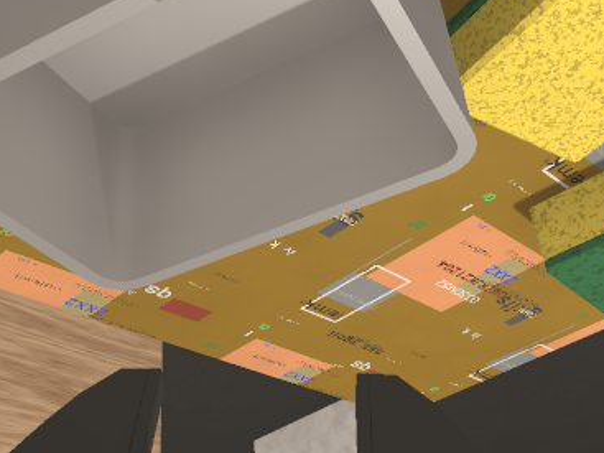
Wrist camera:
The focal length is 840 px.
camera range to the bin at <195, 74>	300 millimetres
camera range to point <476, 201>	385 millimetres
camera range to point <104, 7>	186 millimetres
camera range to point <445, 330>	491 millimetres
